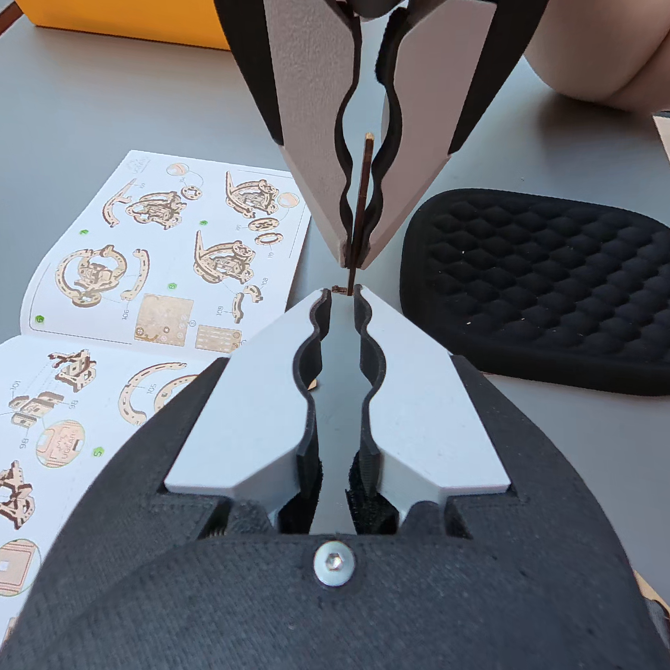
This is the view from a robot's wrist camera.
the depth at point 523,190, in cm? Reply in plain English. Close to 24.9 cm.
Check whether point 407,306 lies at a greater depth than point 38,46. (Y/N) N
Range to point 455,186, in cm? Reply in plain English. Around 25.0 cm.
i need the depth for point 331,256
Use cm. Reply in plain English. 22.2 cm from the camera.
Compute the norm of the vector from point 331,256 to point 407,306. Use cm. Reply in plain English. About 5.9 cm.
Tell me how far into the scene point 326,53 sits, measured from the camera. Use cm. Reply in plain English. It's roughly 9.9 cm from the lens.
